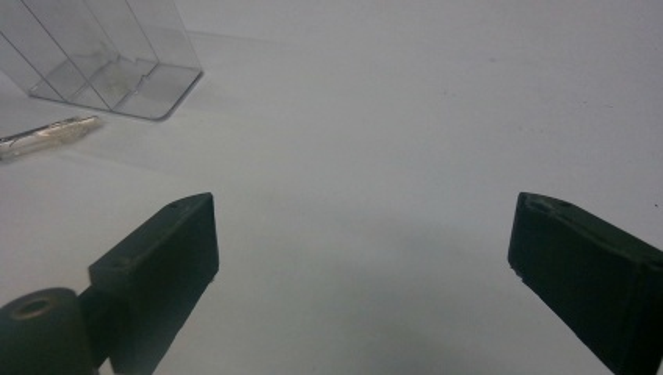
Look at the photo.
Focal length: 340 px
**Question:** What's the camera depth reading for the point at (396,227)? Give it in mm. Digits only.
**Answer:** 172

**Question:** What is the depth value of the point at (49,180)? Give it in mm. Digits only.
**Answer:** 209

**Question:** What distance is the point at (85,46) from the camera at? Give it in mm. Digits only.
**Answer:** 187

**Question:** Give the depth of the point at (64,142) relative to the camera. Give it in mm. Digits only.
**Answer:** 228

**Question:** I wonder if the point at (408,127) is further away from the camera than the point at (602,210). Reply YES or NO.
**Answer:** YES.

